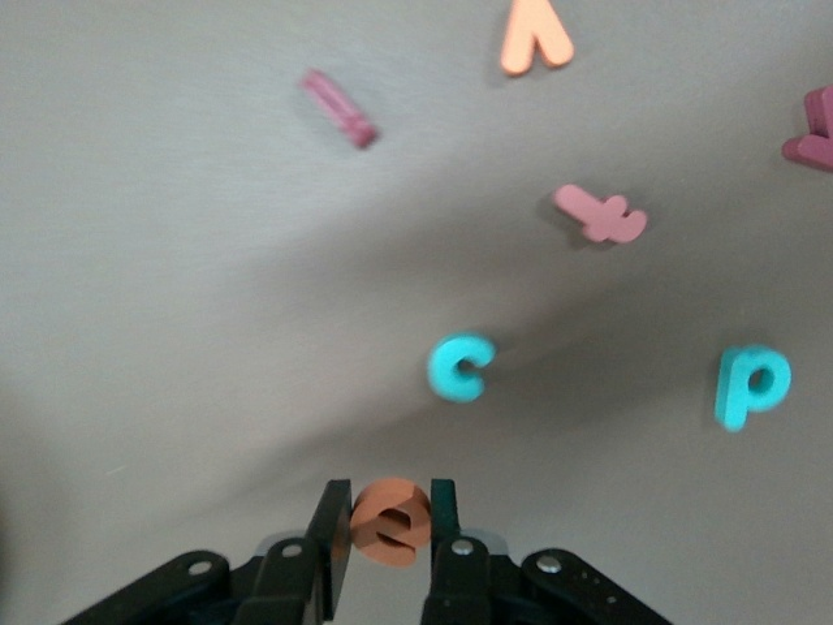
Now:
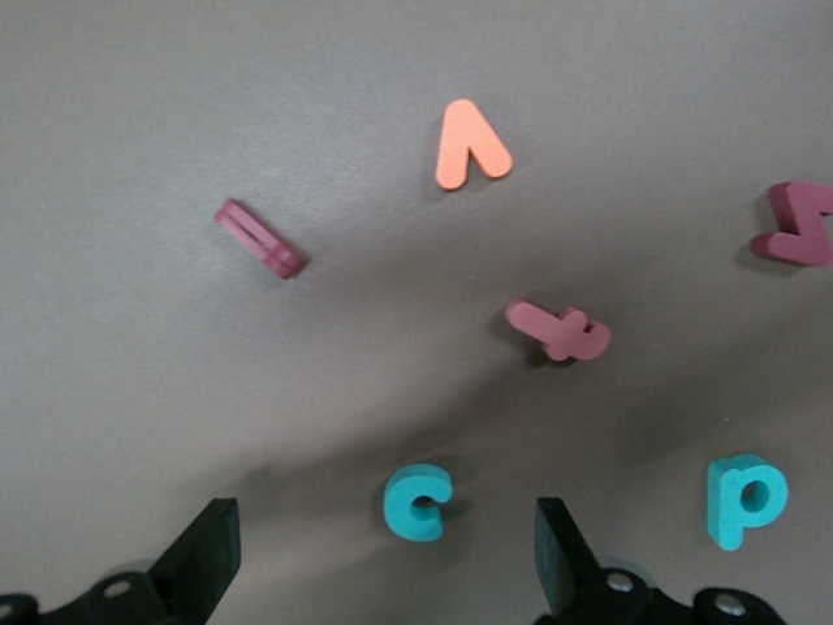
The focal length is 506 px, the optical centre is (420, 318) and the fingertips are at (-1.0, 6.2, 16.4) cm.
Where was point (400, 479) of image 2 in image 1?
[445, 343]
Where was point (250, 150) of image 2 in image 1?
[334, 26]
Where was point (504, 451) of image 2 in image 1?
[542, 323]
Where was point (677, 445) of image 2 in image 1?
[696, 331]
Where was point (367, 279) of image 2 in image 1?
[433, 155]
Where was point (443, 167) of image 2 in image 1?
[509, 53]
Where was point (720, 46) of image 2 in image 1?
out of view
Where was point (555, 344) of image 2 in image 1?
[596, 226]
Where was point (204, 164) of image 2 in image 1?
[293, 37]
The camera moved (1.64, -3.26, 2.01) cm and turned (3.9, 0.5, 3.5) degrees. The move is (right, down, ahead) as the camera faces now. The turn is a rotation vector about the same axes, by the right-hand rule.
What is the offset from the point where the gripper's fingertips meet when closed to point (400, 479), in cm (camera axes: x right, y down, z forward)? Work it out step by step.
Same point in image 1: (445, 343)
Lens distortion: small
Corrected for the turn = (445, 343) rotated by (-3.9, -0.5, -3.5) degrees = (443, 376)
Parallax in y = 376 - 479 = -103 px
Pixels from centre = 376 - 318 = 58 px
Depth = (focal length * move down - pixels from centre * move ahead) / parallax = (506 * (-3.26) - 58 * 2.01) / (-103) = (-1649.56 - 116.58) / (-103) = -1766.14 / (-103) = 17.1 cm
Right of the camera = (x - centre x) * depth / focal length = (400 - 420) * 17.1 / 506 = -0.7 cm
Down from the camera = (y - centre y) * depth / focal length = (479 - 318) * 17.1 / 506 = 5.4 cm
Offset = (right, down, depth) - fingertips = (-0.7, 5.4, 17.1) - (-1.0, 6.2, 16.4) = (0.3, -0.8, 0.7) cm
If I closed now, would that point be between the fingertips? maybe
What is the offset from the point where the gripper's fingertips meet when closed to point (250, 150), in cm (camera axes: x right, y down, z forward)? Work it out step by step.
Same point in image 1: (334, 26)
Lens distortion: small
Corrected for the turn = (334, 26) rotated by (-3.9, -0.5, -3.5) degrees = (317, 75)
Parallax in y = 75 - 150 = -75 px
Pixels from centre = 75 - 318 = -243 px
Depth = (focal length * move down - pixels from centre * move ahead) / parallax = (506 * (-3.26) - (-243) * 2.01) / (-75) = (-1649.56 - (-488.43)) / (-75) = -1161.13 / (-75) = 15.5 cm
Right of the camera = (x - centre x) * depth / focal length = (250 - 420) * 15.5 / 506 = -5.2 cm
Down from the camera = (y - centre y) * depth / focal length = (150 - 318) * 15.5 / 506 = -5.1 cm
Offset = (right, down, depth) - fingertips = (-5.2, -5.1, 15.5) - (-1.0, 6.2, 16.4) = (-4.2, -11.3, -0.9) cm
If I closed now, would that point be between the fingertips? no
